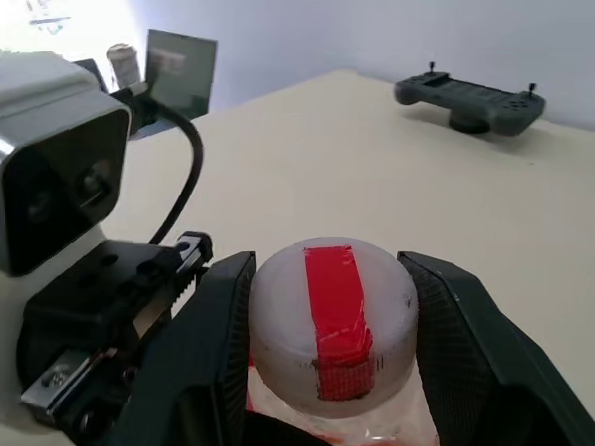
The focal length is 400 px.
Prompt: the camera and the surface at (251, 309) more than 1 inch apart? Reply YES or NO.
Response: YES

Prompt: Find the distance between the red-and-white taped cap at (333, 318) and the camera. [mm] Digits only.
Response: 78

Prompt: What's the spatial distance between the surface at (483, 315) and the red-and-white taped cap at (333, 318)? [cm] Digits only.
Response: 2.7

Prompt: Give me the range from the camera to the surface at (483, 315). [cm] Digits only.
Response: 7.0

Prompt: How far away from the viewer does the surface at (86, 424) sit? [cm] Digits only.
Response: 9.4

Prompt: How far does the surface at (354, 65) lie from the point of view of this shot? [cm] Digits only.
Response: 83.6

